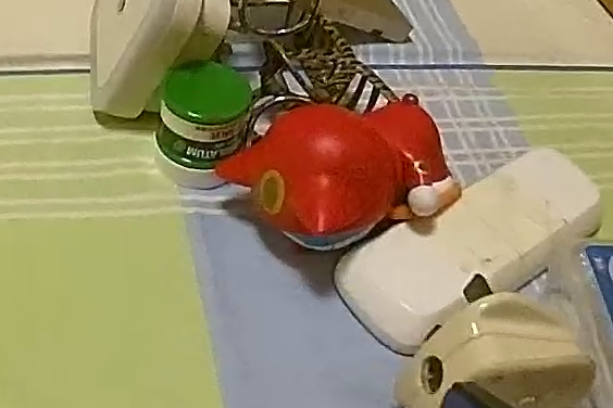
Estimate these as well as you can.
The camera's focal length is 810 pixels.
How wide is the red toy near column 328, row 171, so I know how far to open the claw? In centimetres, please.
~4.4 cm.
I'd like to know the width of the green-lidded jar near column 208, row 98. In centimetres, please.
~2.7 cm.
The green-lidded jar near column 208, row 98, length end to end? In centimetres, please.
~4.4 cm.
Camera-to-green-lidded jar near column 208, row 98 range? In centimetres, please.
~26.3 cm.
